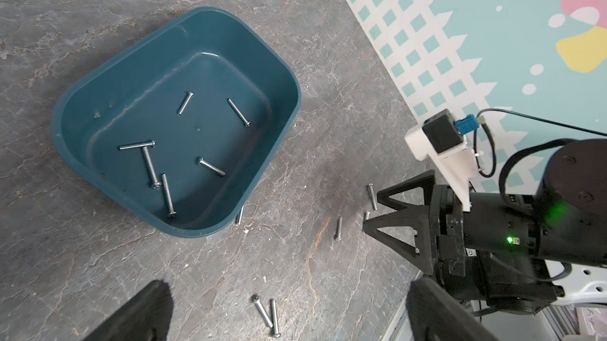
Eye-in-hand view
[INFO] end effector tip to the screw at (256, 298) distance (cm): 20.3
[INFO] the dark teal storage box at (206, 56) horizontal side vs hand: left
[INFO] the dark teal storage box at (206, 56) offset from fingertips along pointing direction (cm): 30.6
[INFO] Up or down in image to aim the gripper at the dark teal storage box at (206, 56): up
